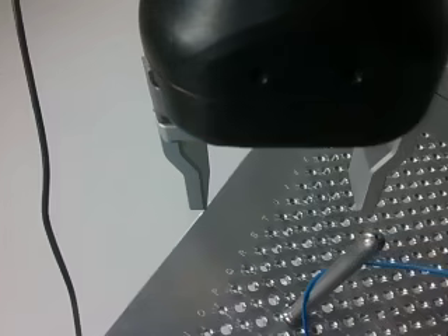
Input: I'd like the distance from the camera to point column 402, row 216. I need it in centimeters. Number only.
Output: 40.0
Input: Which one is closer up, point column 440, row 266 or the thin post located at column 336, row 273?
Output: thin post located at column 336, row 273
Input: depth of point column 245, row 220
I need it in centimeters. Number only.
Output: 37.7
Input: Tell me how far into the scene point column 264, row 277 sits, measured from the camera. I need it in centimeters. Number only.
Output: 35.0
